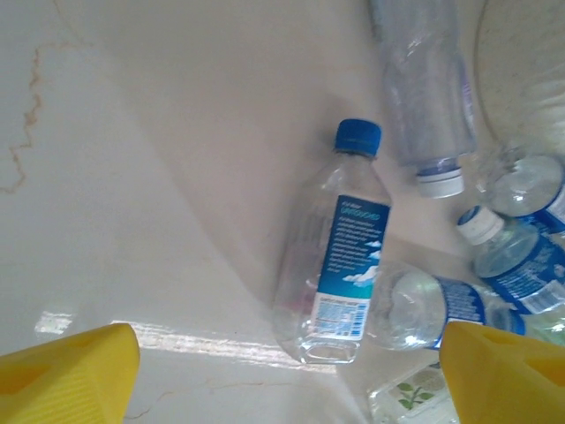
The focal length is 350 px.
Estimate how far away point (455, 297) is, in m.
0.247
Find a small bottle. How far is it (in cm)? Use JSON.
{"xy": [516, 261], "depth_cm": 26.7}
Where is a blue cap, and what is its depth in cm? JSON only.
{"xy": [357, 136], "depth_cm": 22.8}
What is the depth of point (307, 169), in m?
0.260
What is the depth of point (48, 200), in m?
0.207
